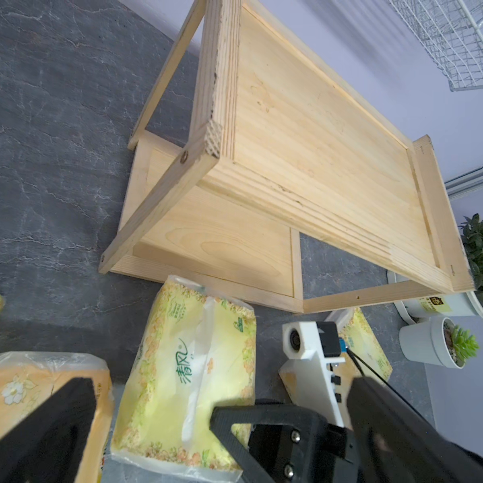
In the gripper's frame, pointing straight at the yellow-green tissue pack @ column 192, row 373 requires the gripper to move down.
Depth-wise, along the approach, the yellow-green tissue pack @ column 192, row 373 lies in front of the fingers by 0.077 meters.
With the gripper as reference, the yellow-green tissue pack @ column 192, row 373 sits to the left.
